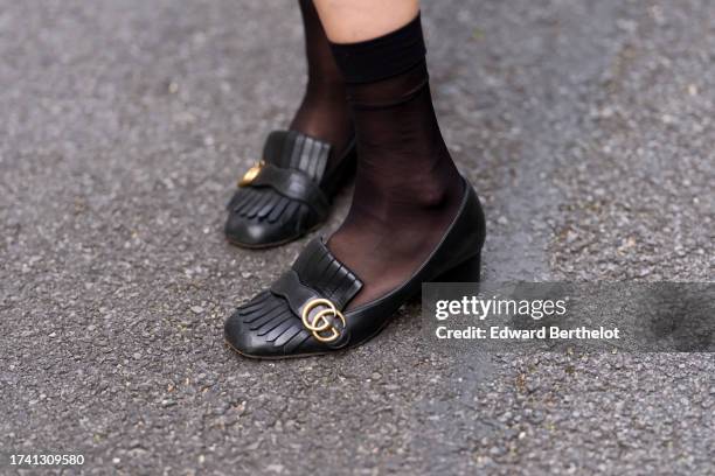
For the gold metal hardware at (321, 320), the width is 0.04 m.
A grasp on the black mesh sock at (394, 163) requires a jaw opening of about 0.09 m.
